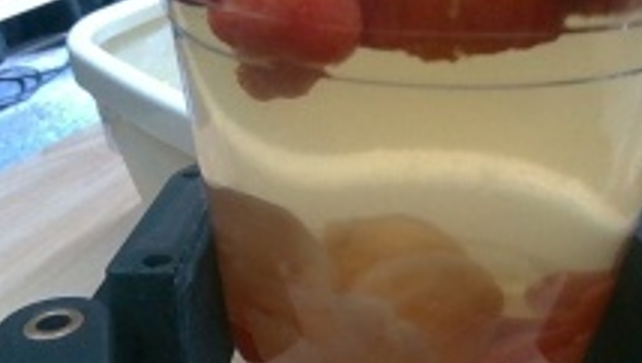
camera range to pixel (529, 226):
6.9 cm
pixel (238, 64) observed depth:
6.4 cm
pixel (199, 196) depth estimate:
9.3 cm
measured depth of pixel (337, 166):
6.6 cm
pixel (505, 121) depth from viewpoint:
6.2 cm
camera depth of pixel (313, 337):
8.0 cm
